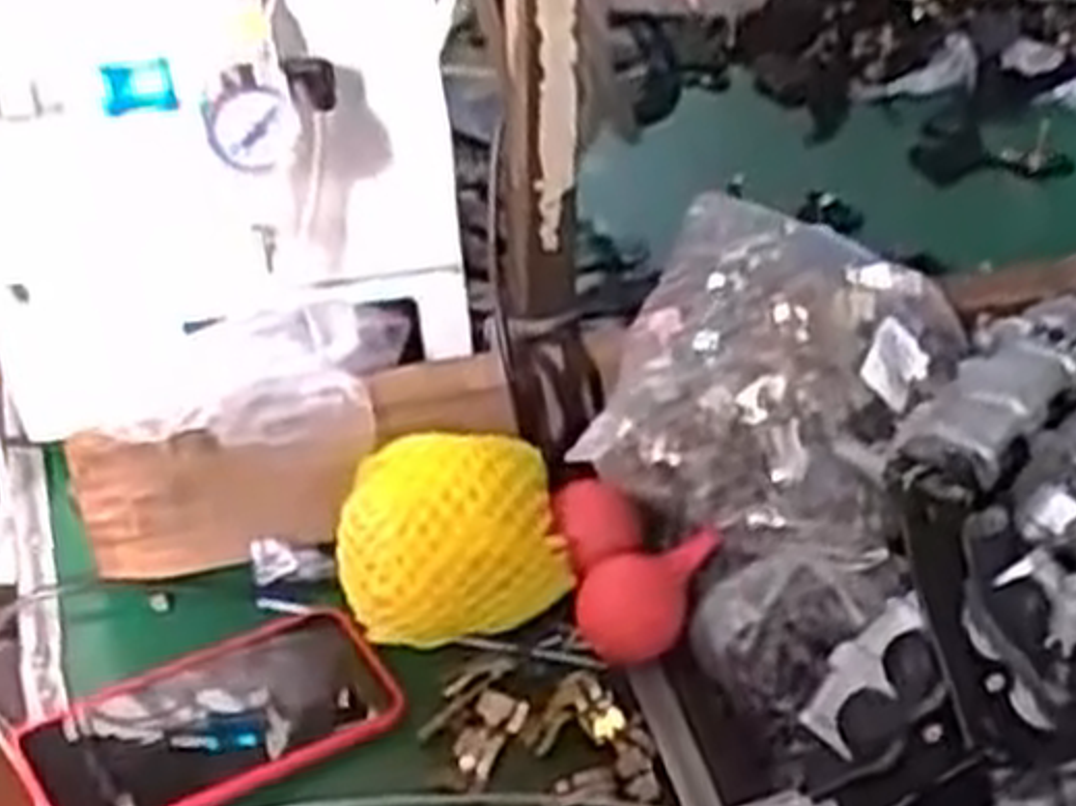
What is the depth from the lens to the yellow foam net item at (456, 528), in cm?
76.1
